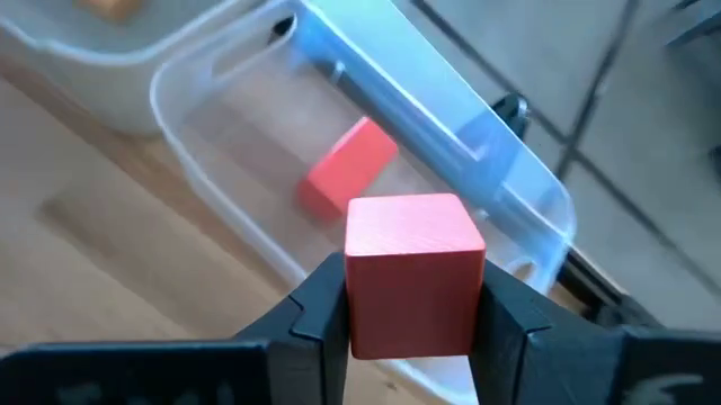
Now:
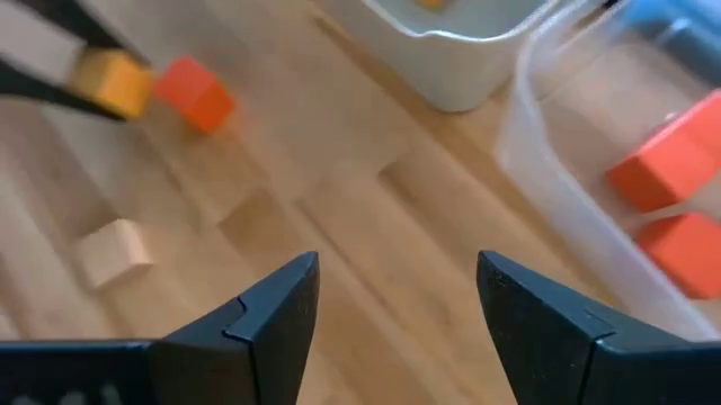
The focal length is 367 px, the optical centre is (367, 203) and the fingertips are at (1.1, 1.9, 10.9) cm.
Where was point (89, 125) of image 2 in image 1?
out of view
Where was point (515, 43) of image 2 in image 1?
[148, 67]
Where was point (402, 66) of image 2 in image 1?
[59, 83]
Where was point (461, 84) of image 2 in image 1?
[127, 106]
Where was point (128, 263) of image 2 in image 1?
out of view
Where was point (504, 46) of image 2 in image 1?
[141, 70]
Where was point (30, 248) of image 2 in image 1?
out of view
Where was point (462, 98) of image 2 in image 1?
[137, 121]
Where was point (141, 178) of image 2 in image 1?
out of view
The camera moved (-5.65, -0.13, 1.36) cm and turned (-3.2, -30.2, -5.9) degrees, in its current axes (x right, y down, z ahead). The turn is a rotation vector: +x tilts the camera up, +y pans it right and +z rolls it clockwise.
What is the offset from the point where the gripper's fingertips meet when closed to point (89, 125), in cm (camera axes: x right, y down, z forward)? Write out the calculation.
Same point in image 1: out of view, so can't triangulate
Depth by eye ~ 24.6 cm
Right of the camera ~ -18.9 cm
Down from the camera ~ -5.3 cm
From the fingertips = (right, down, depth) - fingertips = (-18.9, -5.3, 24.6) - (1.1, 1.9, 10.9) = (-20.0, -7.2, 13.7) cm
Would closing now pinch that exact spot? no
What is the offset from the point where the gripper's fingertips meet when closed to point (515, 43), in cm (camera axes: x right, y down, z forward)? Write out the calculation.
Same point in image 1: (148, 67)
Lens distortion: small
Without the rotation = (148, 67) rotated by (3.2, 30.2, 5.9) degrees = (374, 53)
Disparity in x = 374 - 515 = -141 px
Pixels from centre = 374 - 367 = 7 px
Depth = (focal length * move right - pixels from centre * move ahead) / disparity = (367 * (-5.65) - 7 * 1.36) / (-141) = (-2073.55 - 9.52) / (-141) = -2083.07 / (-141) = 14.8 cm
Right of the camera = (x - centre x) * depth / focal length = (515 - 367) * 14.8 / 367 = 6.0 cm
Down from the camera = (y - centre y) * depth / focal length = (43 - 203) * 14.8 / 367 = -6.5 cm
From the fingertips = (right, down, depth) - fingertips = (6.0, -6.5, 14.8) - (1.1, 1.9, 10.9) = (4.9, -8.4, 3.9) cm
Would closing now pinch that exact spot? no
